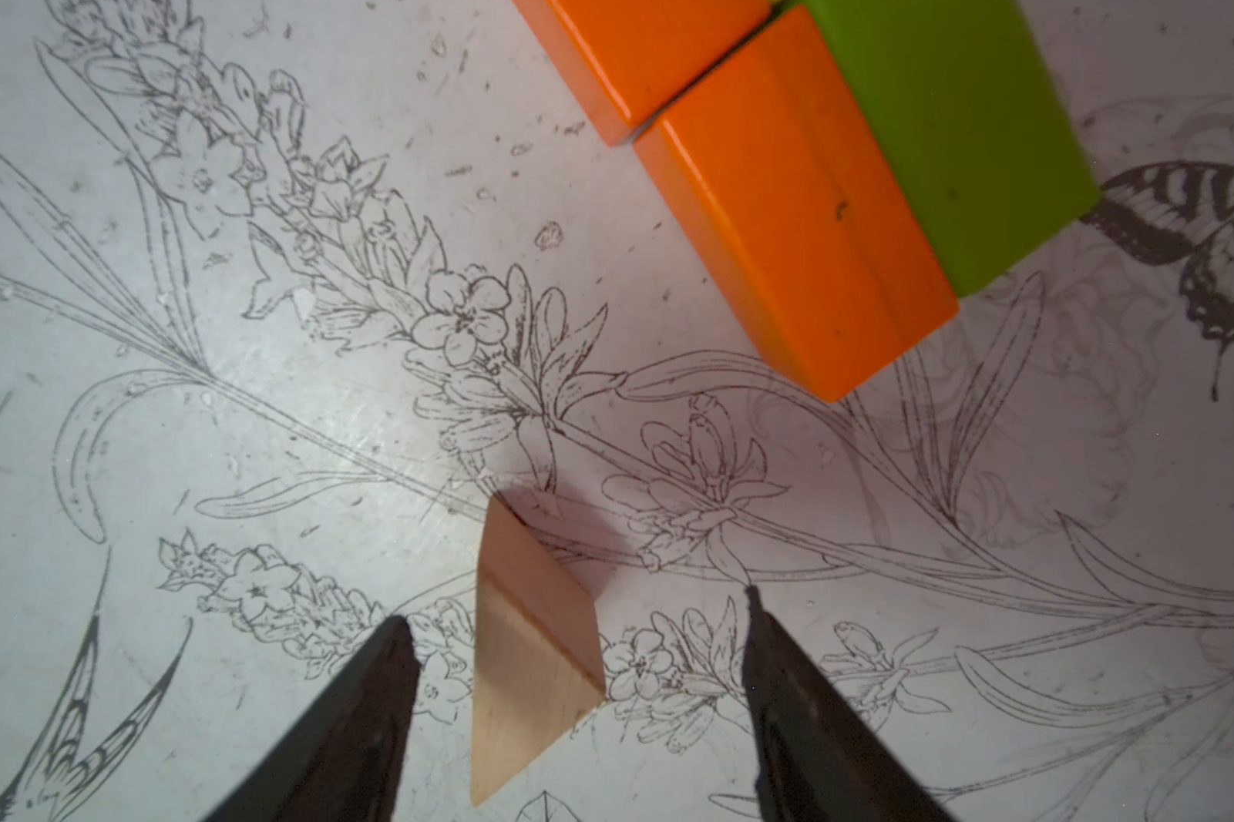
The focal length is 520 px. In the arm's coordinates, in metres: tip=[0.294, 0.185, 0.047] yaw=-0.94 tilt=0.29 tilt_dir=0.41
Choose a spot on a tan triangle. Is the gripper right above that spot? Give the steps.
Tan triangle: at (532, 667)
Spot straight below the gripper: (571, 528)
Error right in the picture ~ -0.009 m
Error up in the picture ~ -0.014 m
Picture right, in the arm's axes = (cos(yaw), sin(yaw)) = (cos(-0.94), sin(-0.94)) = (0.590, -0.808)
Picture up, in the arm's axes = (-sin(yaw), cos(yaw)) = (0.808, 0.590)
Move = error right * picture right + error up * picture up = -0.009 * (0.590, -0.808) + (-0.014) * (0.808, 0.590) = (-0.017, -0.001) m
Goal = tip + move = (0.294, 0.185) + (-0.017, -0.001) = (0.277, 0.184) m
Distance to move = sqrt((-0.017)**2 + (-0.001)**2) = 0.017 m
Lined up (within 0.02 m)? 0.017 < 0.02, so yes
